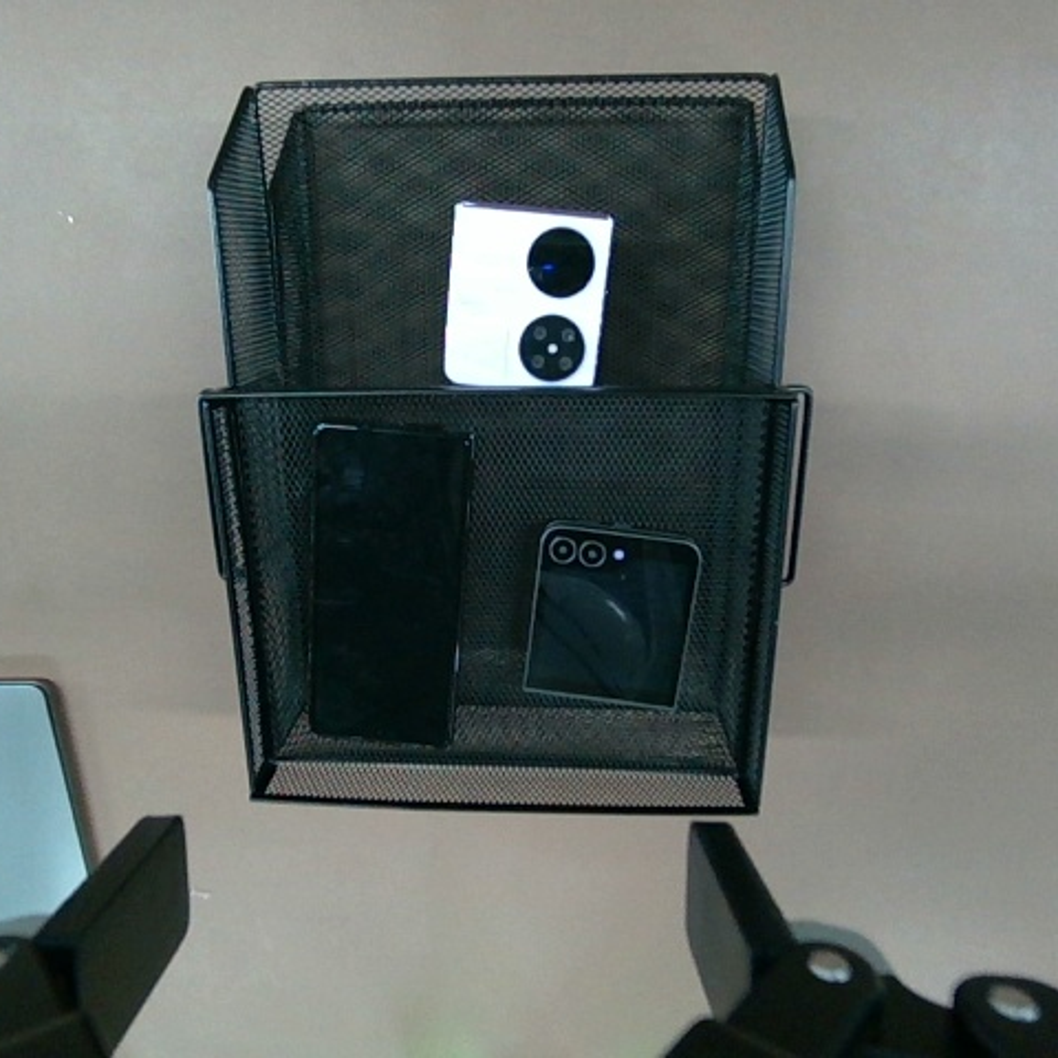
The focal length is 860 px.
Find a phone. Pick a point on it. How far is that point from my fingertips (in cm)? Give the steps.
Where the fingertips would meet: at (445, 843), depth ~ 16.4 cm
Phone: at (391, 483), depth ~ 37.5 cm
Forward = object depth - fingertip depth = 37.5 - 16.4 = 21.1 cm
Right of the fingertips ~ -3.8 cm
Down from the fingertips ~ -8.1 cm
Total distance = sqrt(forward**2 + right**2 + down**2) = sqrt(21.1**2 + (-3.8)**2 + (-8.1)**2) = 22.9 cm
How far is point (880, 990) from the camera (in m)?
0.101
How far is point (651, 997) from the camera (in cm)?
63.2
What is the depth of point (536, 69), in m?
0.449
